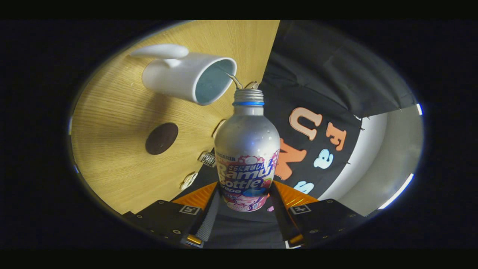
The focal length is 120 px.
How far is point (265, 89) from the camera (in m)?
0.828
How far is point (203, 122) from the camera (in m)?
0.387
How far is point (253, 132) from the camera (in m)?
0.093
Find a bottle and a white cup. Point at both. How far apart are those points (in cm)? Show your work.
Bottle: pixel (248, 138), depth ≈ 9.2 cm
White cup: pixel (185, 75), depth ≈ 9.3 cm
Gap in the image plane ≈ 9.3 cm
Depth gap = 9.3 - 9.2 = 0.1 cm
Straight-line distance = √(gap in the image plane² + depth gap²) = √(9.3² + 0.1²) = 9.3 cm
